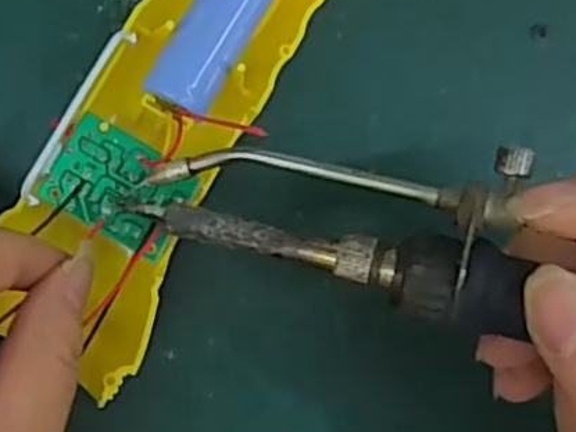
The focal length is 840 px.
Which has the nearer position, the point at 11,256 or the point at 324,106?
the point at 11,256

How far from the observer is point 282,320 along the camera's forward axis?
0.810 ft

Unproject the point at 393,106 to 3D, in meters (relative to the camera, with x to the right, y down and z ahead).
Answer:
(0.031, -0.033, 0.251)

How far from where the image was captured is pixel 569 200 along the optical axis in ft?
0.56

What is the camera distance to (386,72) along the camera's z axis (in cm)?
25.1

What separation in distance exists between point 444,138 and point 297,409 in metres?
0.09

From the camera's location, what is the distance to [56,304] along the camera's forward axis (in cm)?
18.6

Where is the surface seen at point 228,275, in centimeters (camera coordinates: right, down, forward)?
(-1.7, 1.7, 24.3)

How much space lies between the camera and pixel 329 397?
25.3cm

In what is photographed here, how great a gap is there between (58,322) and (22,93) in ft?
0.26

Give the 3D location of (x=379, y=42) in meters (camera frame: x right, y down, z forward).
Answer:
(0.027, -0.052, 0.250)

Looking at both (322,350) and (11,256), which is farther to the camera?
(322,350)

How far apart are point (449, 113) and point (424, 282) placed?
0.09m

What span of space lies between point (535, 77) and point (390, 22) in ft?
0.15

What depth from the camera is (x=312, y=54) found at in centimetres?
24.6

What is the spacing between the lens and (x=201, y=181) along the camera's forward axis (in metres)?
0.22

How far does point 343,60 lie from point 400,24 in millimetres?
21

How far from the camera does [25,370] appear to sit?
173mm

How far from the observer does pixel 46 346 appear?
18.0 centimetres

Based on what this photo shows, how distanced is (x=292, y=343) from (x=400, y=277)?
0.07 m
